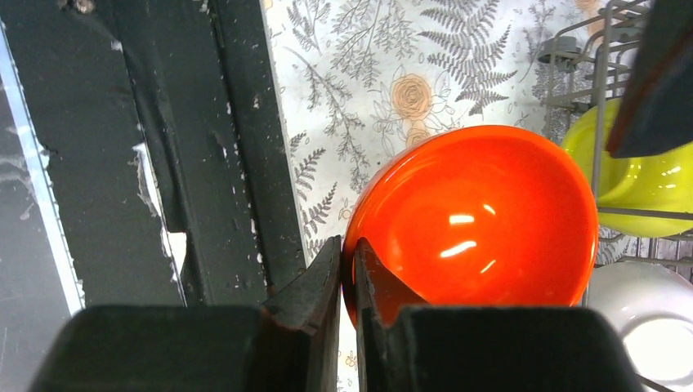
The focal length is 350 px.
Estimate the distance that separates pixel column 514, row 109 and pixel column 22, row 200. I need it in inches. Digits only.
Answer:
15.7
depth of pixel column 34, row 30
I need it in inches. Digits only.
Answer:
8.5
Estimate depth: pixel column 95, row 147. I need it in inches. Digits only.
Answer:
9.1
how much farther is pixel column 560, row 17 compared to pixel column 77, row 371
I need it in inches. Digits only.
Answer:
12.8
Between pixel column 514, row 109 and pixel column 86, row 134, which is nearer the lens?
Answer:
pixel column 86, row 134
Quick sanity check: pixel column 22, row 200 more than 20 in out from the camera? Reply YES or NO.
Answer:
NO
